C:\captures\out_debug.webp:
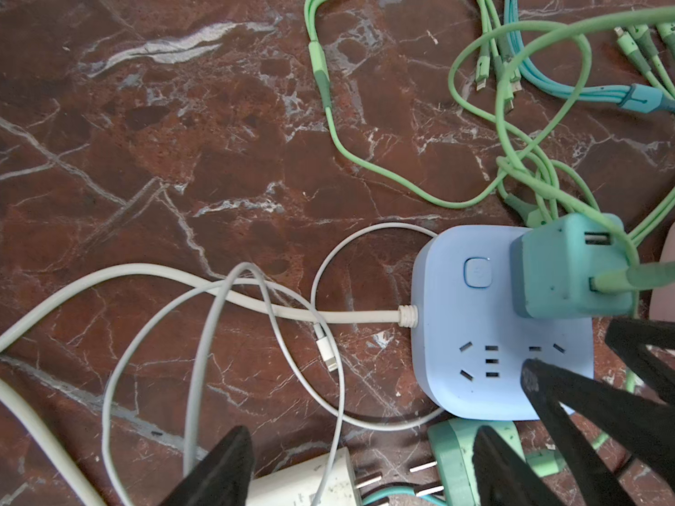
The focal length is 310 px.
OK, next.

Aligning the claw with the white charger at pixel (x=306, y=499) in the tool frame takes 2.7 cm left and 7.9 cm down.
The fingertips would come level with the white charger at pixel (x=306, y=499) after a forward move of 2.9 cm.
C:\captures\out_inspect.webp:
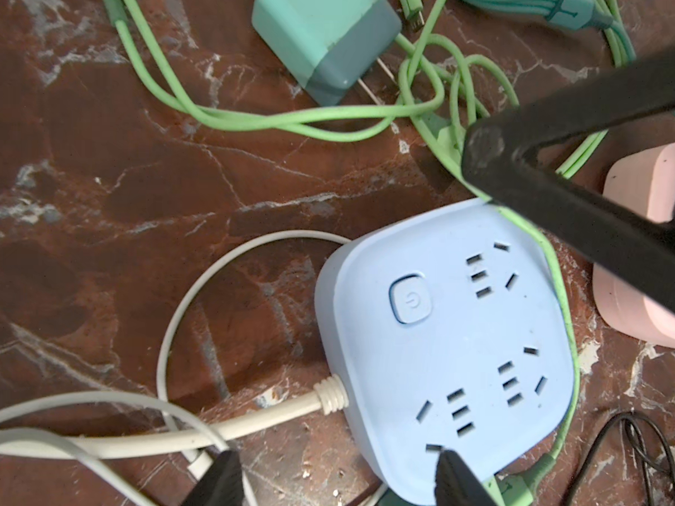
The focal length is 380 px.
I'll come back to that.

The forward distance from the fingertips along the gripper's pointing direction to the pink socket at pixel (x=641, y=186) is 12.6 cm.
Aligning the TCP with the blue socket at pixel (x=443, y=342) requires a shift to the right.
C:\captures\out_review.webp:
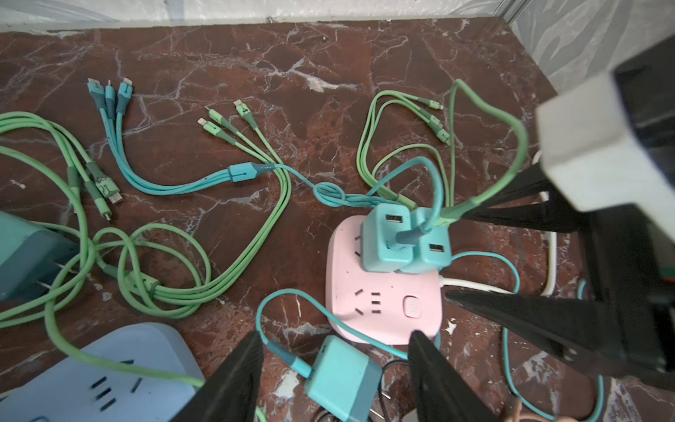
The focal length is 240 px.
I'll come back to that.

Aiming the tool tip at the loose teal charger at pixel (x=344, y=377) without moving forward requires 0.7 cm right and 8.9 cm down.
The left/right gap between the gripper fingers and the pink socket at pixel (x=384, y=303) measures 4.1 cm right.
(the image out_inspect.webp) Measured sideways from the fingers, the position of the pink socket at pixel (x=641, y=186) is 15.9 cm right.
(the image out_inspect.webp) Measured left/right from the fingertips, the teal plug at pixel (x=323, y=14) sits 0.4 cm left.
